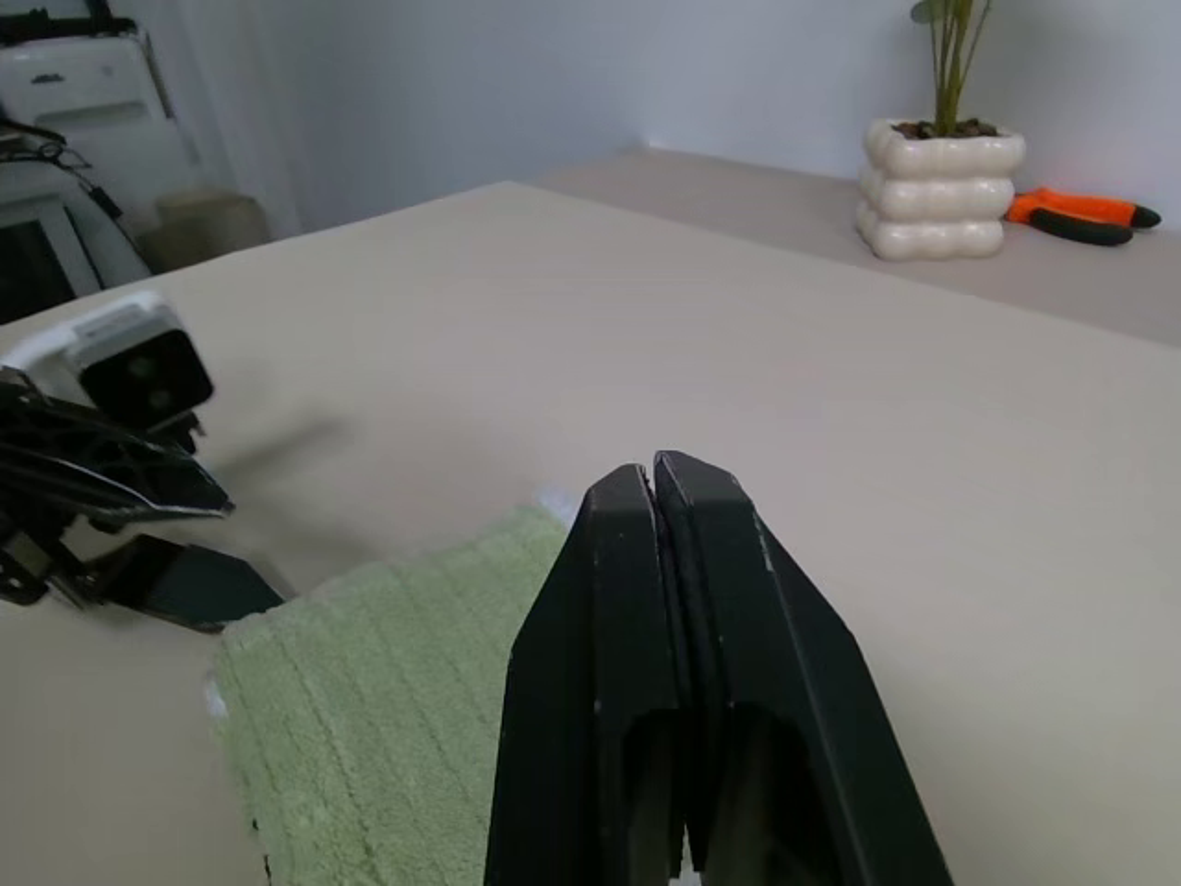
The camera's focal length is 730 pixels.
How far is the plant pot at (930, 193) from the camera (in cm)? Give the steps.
True size: about 9.7 cm
Opposite edges: (861, 187), (1010, 201)
Size in the image = sqrt((1010 - 861)^2 + (201 - 187)^2) = 150 px
Depth = focal length * true size / size in the image = 730 * 9.7 / 150 = 47.2 cm
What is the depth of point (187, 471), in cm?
20.8
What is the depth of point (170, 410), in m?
0.275
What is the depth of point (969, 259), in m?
0.498
